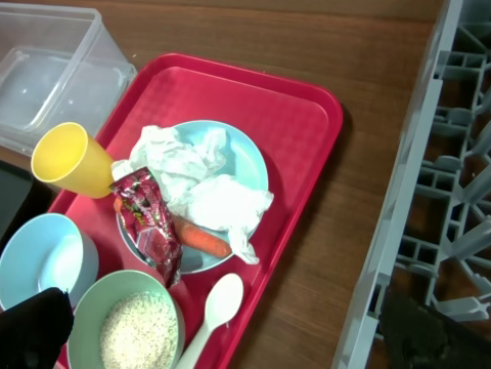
[request] Which way, right or left, should you tell someone standing behind the camera and facing the same way to turn so the red wrapper is straight ahead?
[reply] Left.
[request] In the unaltered camera image, is the red wrapper to the left or right of the gripper?
[reply] Left.
